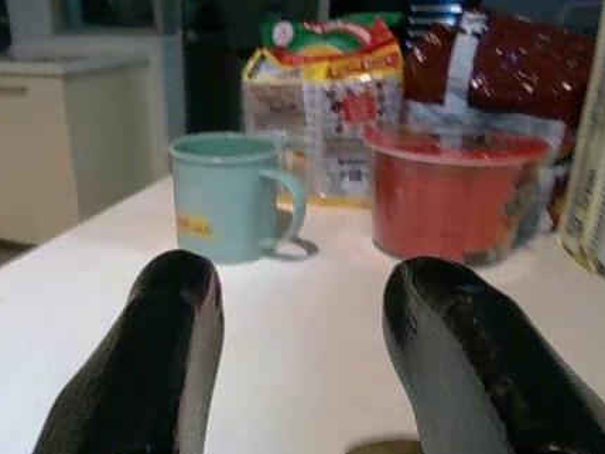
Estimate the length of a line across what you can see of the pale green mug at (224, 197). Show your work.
True size ~ 9.6 cm
Opposite edges: (174, 202), (305, 191)
Size in the image = sqrt((305 - 174)**2 + (202 - 191)**2) = 131 px
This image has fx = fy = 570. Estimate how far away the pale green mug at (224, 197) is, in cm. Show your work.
Depth = focal length * true size / size in the image = 570 * 9.6 / 131 = 41.8 cm
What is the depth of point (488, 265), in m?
0.41
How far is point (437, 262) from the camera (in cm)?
9.3
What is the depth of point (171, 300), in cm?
7.8
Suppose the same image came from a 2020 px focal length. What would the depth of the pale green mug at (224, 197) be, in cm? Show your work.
Depth = focal length * true size / size in the image = 2020 * 9.6 / 131 = 148.0 cm
